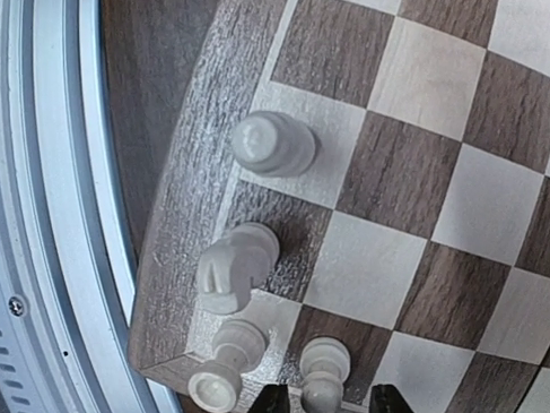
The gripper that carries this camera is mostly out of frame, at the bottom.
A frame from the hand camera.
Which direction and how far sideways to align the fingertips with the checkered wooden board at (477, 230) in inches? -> 1.8 inches to the right
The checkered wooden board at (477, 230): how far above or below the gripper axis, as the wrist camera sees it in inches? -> 1.4 inches up
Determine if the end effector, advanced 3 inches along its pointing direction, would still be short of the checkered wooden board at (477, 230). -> no
